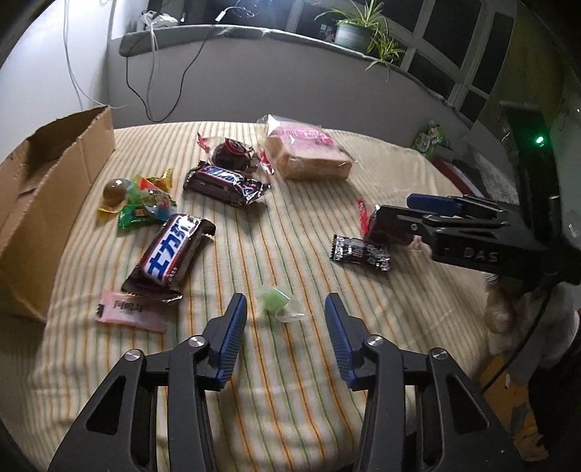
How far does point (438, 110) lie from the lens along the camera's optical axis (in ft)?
2.231

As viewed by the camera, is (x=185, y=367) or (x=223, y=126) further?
(x=223, y=126)

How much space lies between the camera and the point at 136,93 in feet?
1.415

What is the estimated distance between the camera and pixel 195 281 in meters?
0.137

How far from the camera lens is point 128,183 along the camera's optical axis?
0.565 ft

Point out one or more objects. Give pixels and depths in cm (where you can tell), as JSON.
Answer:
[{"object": "open cardboard box", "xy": [47, 203]}, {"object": "small green candy", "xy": [275, 302], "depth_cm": 12.7}]

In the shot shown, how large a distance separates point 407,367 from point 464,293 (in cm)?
18.9

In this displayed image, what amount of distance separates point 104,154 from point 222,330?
0.845 feet

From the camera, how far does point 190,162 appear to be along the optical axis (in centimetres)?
22.3

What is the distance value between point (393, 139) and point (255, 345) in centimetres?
94.9

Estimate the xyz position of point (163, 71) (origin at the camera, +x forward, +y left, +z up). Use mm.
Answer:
(416, 340, 473)

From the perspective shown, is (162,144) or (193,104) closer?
(162,144)

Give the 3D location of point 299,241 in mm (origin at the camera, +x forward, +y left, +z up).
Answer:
(182, -11, 0)

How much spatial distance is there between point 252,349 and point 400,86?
0.900 metres

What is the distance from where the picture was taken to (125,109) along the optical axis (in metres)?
0.455

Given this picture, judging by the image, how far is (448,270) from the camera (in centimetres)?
19.7

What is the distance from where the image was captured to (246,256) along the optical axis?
0.524 ft

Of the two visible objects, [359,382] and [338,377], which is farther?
[338,377]
